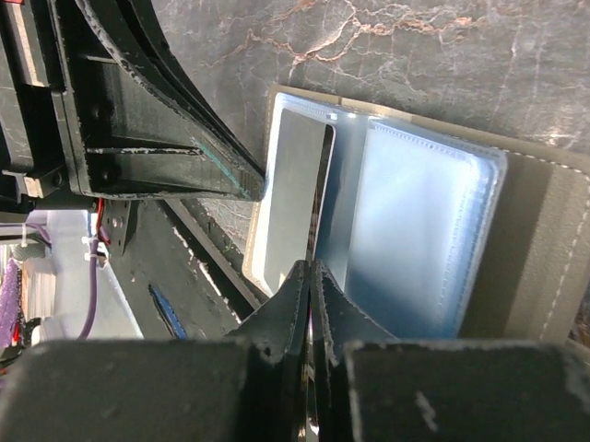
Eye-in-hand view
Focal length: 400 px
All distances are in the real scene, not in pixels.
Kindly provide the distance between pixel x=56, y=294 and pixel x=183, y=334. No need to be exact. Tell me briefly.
Roughly 0.49 m.

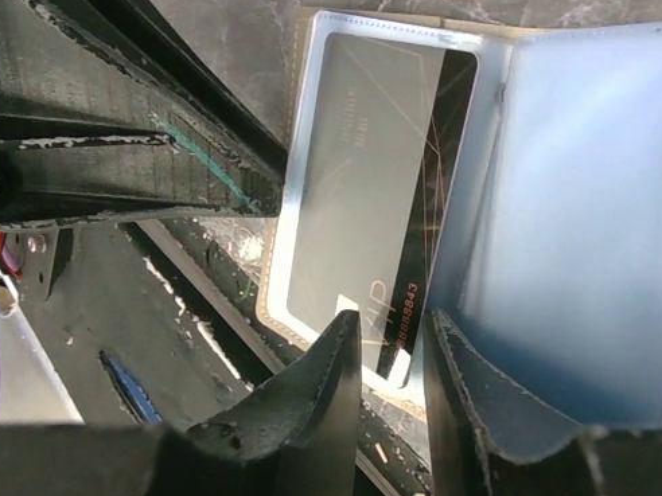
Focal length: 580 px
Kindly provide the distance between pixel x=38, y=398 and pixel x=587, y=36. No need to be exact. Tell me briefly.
Roughly 0.37 m.

